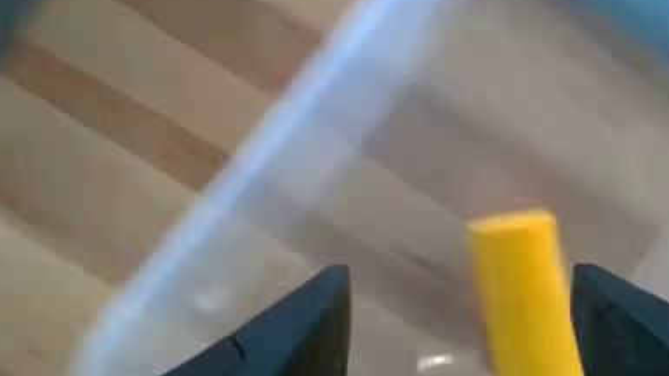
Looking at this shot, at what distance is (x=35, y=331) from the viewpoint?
21.6 cm

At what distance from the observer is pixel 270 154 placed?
0.216 metres

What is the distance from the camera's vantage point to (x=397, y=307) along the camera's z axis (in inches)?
8.19

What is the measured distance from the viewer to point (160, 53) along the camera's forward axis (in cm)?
22.0

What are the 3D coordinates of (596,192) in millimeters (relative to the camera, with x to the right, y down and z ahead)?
(101, 2, 206)

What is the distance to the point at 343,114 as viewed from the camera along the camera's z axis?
0.705 feet

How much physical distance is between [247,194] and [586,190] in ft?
0.422

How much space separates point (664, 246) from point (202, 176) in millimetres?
179

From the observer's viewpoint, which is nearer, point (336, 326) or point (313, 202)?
point (336, 326)

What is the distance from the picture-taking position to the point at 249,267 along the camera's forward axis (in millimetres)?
213

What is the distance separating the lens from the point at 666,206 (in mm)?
204

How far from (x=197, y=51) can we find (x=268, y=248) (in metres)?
0.078

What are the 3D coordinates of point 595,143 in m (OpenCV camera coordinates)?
(0.101, -0.017, 0.207)

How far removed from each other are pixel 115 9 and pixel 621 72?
7.64 inches

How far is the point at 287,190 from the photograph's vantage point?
0.702 feet

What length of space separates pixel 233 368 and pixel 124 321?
162mm

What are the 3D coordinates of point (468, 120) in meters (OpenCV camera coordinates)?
(0.051, -0.026, 0.211)

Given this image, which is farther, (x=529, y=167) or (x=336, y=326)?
(x=529, y=167)

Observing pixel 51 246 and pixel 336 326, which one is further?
pixel 51 246

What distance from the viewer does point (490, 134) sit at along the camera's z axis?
210mm

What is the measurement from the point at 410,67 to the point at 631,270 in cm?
11.6
